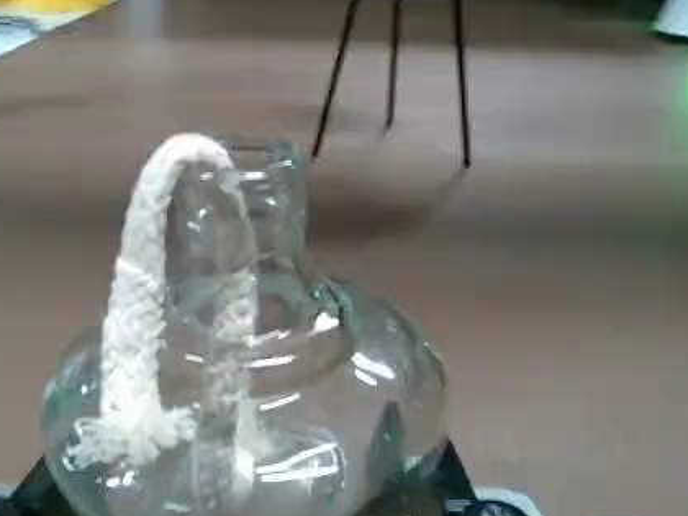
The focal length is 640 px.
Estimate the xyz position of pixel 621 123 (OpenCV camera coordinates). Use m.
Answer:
(0.259, -0.127, 0.610)

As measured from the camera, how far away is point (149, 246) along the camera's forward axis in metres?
0.114

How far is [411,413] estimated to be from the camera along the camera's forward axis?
13.0 centimetres

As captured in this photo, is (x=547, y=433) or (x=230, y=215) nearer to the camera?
(x=230, y=215)

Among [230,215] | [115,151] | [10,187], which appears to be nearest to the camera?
[230,215]

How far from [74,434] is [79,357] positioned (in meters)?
0.015

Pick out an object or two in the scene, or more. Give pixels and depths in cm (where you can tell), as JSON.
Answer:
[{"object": "alcohol lamp", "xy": [308, 402], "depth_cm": 12.4}, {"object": "tripod", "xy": [464, 92]}, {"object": "white wick", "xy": [131, 321], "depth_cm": 11.4}]

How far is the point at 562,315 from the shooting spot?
31.9 centimetres

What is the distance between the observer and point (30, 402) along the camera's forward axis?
9.51 inches

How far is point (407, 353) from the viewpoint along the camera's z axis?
0.448 feet

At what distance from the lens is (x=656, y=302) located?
334 millimetres

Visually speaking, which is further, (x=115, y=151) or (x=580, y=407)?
(x=115, y=151)

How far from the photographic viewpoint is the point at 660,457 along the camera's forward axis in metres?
0.241

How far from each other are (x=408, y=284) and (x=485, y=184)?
0.158 m

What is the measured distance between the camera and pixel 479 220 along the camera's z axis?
409 mm

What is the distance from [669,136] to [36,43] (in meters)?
0.781

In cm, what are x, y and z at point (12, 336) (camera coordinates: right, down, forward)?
(-14.9, 3.6, 27.6)

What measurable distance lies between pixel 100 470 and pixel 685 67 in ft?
3.022
